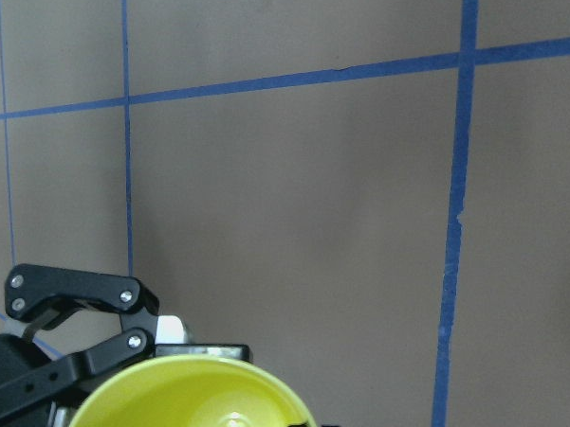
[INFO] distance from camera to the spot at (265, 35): 0.389 m
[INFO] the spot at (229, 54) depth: 0.419 m
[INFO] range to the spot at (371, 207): 0.339 m
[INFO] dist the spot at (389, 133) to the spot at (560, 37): 0.117 m
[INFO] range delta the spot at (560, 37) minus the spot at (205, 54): -0.186 m
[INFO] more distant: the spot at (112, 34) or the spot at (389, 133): the spot at (112, 34)
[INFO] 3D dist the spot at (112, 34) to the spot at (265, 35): 0.258 m
